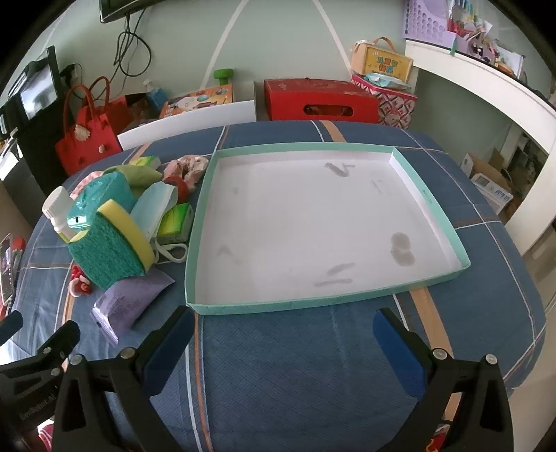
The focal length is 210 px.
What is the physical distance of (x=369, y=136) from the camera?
15.14 inches

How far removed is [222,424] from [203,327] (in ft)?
0.296

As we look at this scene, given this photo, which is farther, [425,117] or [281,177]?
[425,117]

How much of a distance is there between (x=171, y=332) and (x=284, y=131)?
0.418 metres

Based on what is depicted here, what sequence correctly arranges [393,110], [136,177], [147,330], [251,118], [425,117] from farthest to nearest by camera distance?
1. [425,117]
2. [393,110]
3. [251,118]
4. [136,177]
5. [147,330]

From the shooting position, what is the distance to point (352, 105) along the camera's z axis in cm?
50.4

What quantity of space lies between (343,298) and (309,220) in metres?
0.104

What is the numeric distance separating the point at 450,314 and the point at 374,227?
0.137 metres

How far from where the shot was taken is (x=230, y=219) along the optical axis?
24.6 centimetres

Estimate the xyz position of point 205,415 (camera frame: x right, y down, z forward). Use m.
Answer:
(-0.063, 0.140, 0.126)

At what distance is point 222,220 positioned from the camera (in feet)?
0.805

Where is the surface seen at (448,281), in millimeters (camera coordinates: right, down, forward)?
(194, 42, 190)

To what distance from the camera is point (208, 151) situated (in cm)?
35.2

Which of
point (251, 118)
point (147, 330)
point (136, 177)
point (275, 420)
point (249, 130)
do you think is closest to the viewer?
point (275, 420)

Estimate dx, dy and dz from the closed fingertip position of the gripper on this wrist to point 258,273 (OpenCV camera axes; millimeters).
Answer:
(-24, -9, 76)

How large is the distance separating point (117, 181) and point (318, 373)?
0.938ft

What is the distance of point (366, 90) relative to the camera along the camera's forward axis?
0.547m

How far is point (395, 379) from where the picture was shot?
0.140 m

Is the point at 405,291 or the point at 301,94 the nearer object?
the point at 405,291

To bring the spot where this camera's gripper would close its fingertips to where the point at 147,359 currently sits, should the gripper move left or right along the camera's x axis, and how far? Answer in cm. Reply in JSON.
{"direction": "left", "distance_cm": 5.1}

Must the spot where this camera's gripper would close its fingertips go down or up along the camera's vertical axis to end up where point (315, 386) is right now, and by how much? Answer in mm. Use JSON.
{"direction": "down", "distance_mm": 78}

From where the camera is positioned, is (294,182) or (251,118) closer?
(294,182)

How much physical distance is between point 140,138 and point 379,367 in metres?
0.689

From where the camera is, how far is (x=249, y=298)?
192 mm

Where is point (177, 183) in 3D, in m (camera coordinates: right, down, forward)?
(-0.142, -0.085, 0.261)

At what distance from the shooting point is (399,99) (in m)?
0.527

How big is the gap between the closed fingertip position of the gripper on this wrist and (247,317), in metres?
0.067
